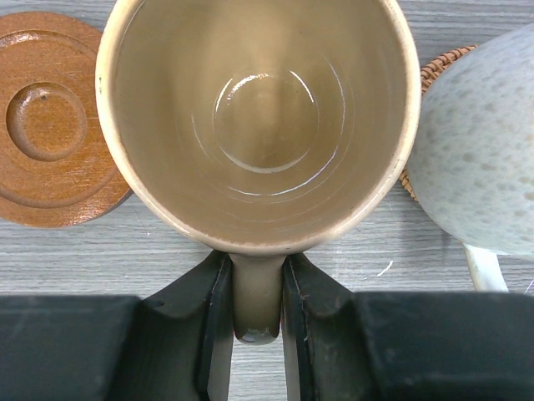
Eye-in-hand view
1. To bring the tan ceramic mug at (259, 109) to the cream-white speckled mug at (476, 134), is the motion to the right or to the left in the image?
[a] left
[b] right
b
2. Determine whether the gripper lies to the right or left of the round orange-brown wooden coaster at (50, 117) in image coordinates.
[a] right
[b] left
a
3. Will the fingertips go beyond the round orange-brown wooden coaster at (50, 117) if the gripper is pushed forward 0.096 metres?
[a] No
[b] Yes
b
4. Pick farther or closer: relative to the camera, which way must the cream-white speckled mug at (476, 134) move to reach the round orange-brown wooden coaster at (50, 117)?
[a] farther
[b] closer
a
